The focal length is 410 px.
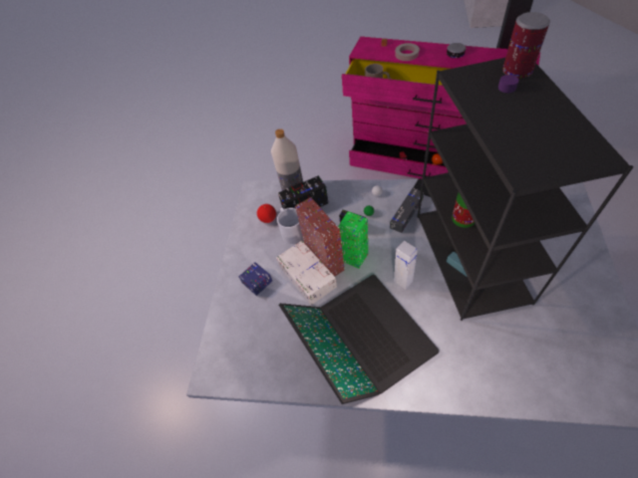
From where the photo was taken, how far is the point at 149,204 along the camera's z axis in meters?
2.520

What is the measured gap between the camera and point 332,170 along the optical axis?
251.1 cm

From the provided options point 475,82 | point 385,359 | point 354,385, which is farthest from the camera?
point 385,359

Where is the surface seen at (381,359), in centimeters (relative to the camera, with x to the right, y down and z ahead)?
(17.8, 34.7, 116.0)

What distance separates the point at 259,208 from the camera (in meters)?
1.478

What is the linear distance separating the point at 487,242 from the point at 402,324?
16.22 inches

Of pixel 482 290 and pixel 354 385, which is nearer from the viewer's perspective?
pixel 354 385

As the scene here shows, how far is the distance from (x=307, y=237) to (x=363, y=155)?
122.5cm

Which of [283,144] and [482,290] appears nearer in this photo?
[482,290]

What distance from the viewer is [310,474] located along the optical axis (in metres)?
1.577

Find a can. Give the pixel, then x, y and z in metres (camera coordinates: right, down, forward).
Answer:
(525, 44), at (0.442, -0.417, 0.867)

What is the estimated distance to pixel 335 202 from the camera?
1.535 m

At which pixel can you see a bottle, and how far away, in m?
(286,160), 1.378 m

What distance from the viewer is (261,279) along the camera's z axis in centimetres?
132.0

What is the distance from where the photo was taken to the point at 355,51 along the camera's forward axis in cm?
206.4

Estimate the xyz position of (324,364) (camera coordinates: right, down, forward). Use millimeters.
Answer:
(14, 319, 1026)

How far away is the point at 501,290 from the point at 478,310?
10.3cm

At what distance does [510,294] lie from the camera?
1226mm

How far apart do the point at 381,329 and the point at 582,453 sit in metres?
1.008

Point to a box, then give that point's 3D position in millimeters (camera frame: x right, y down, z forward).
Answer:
[354, 239], at (107, 2, 1225)
